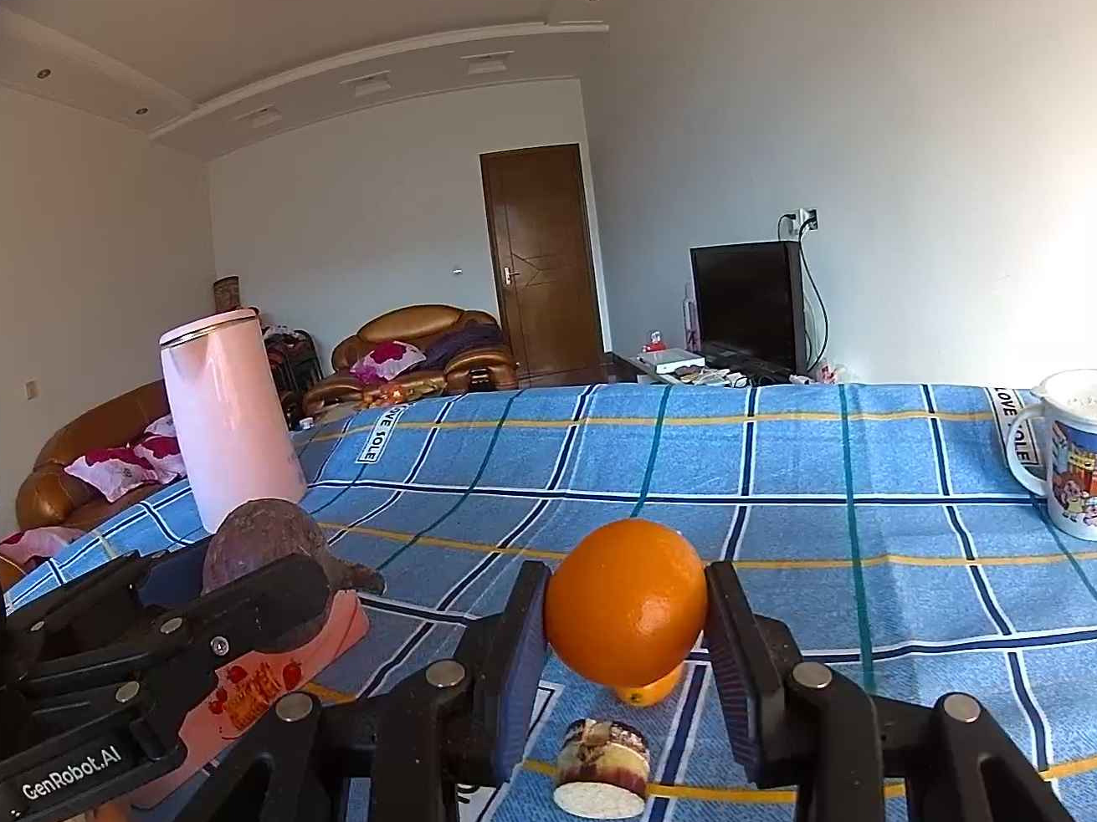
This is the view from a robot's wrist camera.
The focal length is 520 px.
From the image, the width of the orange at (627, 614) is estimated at 3.5 cm.
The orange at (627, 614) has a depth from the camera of 10.2 cm.
